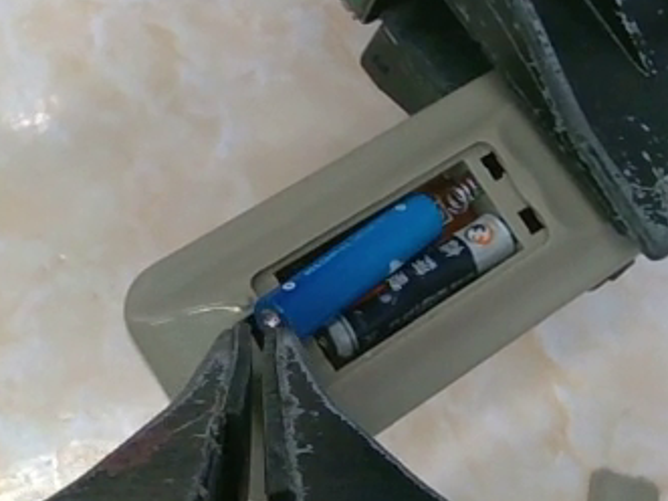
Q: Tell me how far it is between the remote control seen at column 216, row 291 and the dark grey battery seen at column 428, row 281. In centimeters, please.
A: The dark grey battery seen at column 428, row 281 lies at a distance from the remote control seen at column 216, row 291 of about 3.9 cm.
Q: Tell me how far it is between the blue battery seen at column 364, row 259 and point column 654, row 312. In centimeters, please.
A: Point column 654, row 312 lies at a distance from the blue battery seen at column 364, row 259 of about 20.8 cm.
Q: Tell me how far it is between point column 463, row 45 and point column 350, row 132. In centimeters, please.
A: Point column 350, row 132 lies at a distance from point column 463, row 45 of about 13.7 cm.
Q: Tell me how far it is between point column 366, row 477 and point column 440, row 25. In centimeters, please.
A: Point column 440, row 25 lies at a distance from point column 366, row 477 of about 14.1 cm.
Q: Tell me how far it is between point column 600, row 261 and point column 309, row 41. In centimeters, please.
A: Point column 309, row 41 lies at a distance from point column 600, row 261 of about 20.0 cm.
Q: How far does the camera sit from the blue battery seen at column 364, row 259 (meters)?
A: The distance between the lens and the blue battery seen at column 364, row 259 is 0.160 m.
